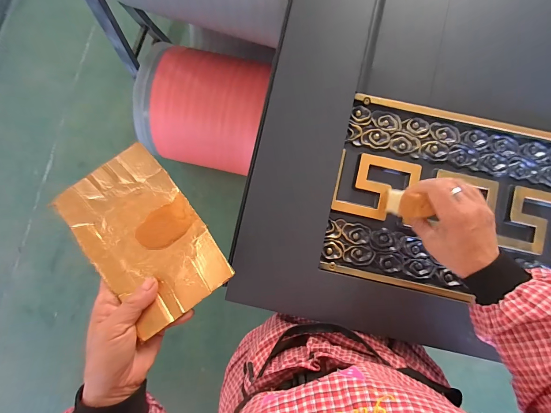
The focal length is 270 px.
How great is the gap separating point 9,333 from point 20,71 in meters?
1.167

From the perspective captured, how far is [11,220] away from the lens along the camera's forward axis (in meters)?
1.271

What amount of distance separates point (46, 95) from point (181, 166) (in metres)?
0.803

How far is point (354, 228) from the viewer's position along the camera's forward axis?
401 mm

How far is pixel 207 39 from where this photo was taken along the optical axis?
4.068ft

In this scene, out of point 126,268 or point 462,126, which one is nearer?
point 126,268

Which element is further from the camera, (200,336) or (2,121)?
(2,121)

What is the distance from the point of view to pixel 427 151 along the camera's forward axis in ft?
1.352

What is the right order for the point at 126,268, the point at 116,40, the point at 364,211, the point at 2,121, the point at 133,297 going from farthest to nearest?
the point at 2,121 > the point at 116,40 > the point at 364,211 > the point at 126,268 > the point at 133,297

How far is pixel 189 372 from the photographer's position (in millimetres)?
1111

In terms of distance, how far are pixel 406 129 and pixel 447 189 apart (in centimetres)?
14.7

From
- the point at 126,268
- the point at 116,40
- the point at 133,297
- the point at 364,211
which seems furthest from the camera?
the point at 116,40

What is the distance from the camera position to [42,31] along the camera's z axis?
4.077 ft

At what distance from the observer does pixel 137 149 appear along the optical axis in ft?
0.887

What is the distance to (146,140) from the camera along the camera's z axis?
101.6cm

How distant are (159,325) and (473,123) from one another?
0.494m

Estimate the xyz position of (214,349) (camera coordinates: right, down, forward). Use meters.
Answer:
(-0.261, 0.617, 1.149)

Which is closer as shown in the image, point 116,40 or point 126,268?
point 126,268

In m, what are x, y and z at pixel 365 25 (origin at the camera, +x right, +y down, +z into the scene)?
(0.136, -0.272, 0.420)

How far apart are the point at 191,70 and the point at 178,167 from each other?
0.362 metres

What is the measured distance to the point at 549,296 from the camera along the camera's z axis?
245mm

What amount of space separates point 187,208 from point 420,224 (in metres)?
0.276

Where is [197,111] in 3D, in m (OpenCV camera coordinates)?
(-0.268, -0.325, 0.950)
